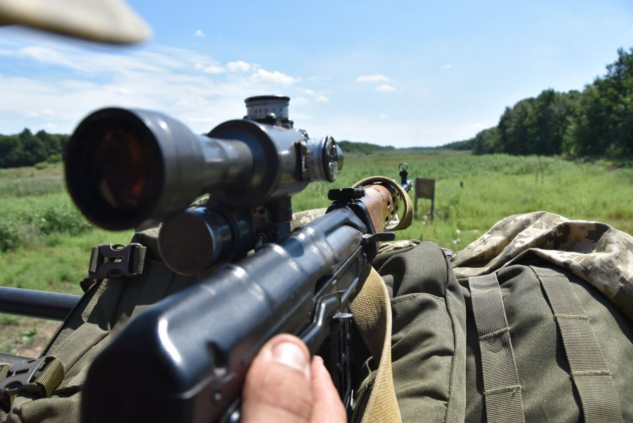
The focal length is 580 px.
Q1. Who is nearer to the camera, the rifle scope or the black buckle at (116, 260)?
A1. rifle scope

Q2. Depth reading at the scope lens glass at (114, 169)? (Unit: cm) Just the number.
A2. 24.8

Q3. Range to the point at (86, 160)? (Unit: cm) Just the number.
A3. 25.0

